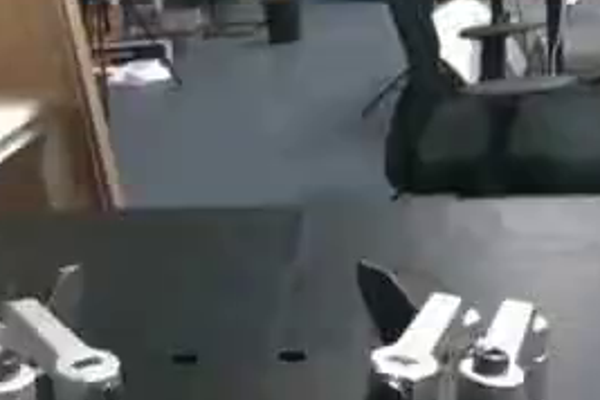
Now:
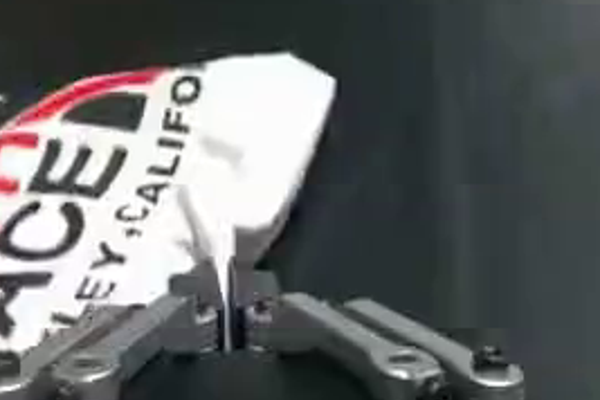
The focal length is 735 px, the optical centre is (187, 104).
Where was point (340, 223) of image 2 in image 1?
out of view
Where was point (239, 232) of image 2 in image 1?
out of view
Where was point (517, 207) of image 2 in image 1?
out of view
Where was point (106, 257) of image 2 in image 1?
out of view
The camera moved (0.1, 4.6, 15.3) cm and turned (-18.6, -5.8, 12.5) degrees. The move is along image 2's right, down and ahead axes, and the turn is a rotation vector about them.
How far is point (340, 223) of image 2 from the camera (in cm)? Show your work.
Match in image 1: out of view, so can't triangulate
Depth ≈ 24.1 cm
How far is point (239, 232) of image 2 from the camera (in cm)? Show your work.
Match in image 1: out of view, so can't triangulate
Depth ≈ 23.2 cm
